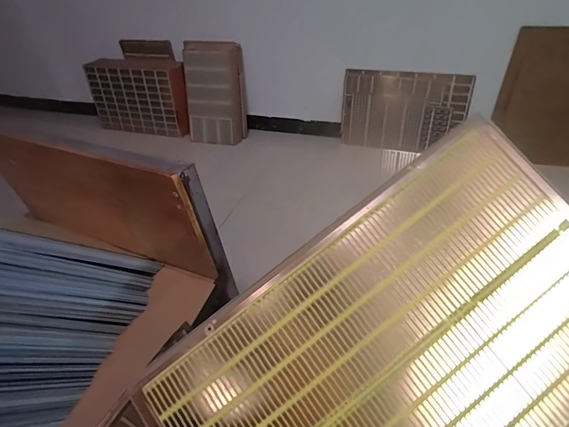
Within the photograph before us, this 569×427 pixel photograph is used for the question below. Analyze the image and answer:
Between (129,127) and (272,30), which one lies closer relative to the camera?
(272,30)

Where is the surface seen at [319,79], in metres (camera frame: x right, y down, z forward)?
(0.194, -0.729, 1.780)

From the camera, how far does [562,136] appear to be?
140.8 centimetres

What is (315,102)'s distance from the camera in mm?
1834

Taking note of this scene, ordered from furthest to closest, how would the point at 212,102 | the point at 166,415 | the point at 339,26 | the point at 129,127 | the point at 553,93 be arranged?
the point at 129,127 > the point at 212,102 > the point at 339,26 > the point at 553,93 > the point at 166,415

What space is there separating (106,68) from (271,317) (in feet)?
6.359

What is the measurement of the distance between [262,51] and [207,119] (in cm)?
46.4

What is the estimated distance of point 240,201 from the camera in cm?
148.3

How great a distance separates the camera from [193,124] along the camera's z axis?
187.1 centimetres

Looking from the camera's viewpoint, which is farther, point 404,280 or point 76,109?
point 76,109

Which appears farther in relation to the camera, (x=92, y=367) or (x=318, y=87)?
(x=318, y=87)

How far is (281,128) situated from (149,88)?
73.1 cm

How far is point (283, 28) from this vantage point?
168.5cm

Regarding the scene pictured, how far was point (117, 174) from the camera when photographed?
681 mm

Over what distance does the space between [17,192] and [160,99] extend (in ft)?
3.767

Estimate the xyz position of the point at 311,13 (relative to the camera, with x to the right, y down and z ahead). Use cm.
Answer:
(14.0, -99.0, 162.6)

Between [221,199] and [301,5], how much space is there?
102.5cm

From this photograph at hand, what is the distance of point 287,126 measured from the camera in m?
1.908

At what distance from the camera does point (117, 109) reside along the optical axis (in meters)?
1.904

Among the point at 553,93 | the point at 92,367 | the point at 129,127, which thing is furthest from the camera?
the point at 129,127

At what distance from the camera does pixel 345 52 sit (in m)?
1.700

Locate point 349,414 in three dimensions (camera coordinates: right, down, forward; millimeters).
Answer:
(53, 162, 262)

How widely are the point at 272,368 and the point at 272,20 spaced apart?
177.2cm
